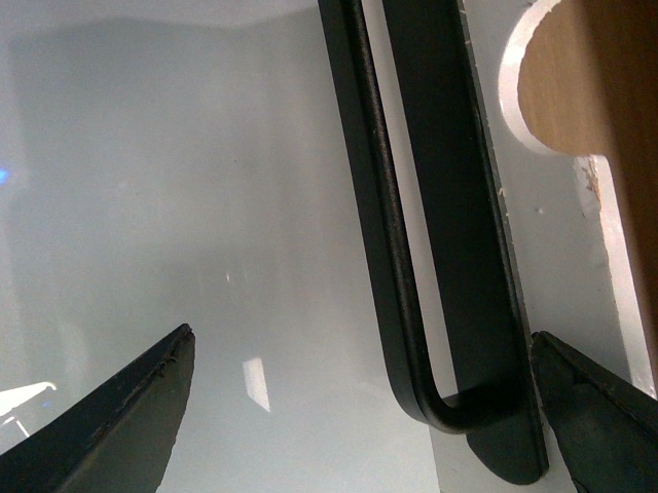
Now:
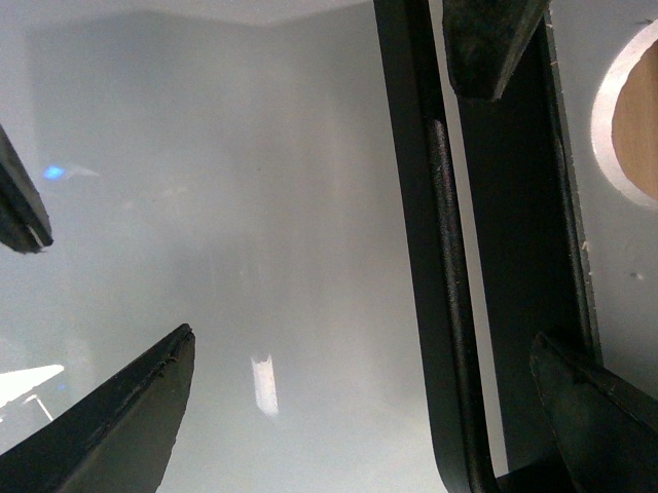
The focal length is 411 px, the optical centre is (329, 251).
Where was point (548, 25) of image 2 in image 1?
[461, 11]
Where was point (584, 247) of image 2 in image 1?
[500, 192]
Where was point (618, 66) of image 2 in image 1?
[515, 41]
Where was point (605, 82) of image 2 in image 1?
[505, 55]
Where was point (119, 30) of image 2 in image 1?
[98, 35]
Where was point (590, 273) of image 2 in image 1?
[507, 214]
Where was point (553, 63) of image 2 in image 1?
[467, 42]
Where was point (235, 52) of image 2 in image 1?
[208, 53]
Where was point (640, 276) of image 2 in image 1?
[541, 211]
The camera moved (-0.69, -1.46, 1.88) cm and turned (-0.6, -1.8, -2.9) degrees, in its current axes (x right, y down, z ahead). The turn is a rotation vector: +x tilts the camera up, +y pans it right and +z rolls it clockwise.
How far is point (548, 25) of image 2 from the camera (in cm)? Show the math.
In image 1: (461, 11)
Lens distortion: small
Corrected for the turn = (461, 11) rotated by (0.6, 1.8, 2.9) degrees = (489, 10)
Disparity in x = 489 - 548 = -59 px
Pixels from centre = 489 - 329 = 160 px
Depth = (focal length * move right - pixels from centre * move ahead) / disparity = (411 * (-0.69) - 160 * 1.88) / (-59) = (-283.59 - 300.8) / (-59) = -584.39 / (-59) = 9.9 cm
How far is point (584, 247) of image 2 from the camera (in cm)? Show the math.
In image 1: (500, 192)
Lens distortion: small
Corrected for the turn = (500, 192) rotated by (0.6, 1.8, 2.9) degrees = (519, 196)
Disparity in x = 519 - 584 = -65 px
Pixels from centre = 519 - 329 = 190 px
Depth = (focal length * move right - pixels from centre * move ahead) / disparity = (411 * (-0.69) - 190 * 1.88) / (-65) = (-283.59 - 357.2) / (-65) = -640.79 / (-65) = 9.9 cm
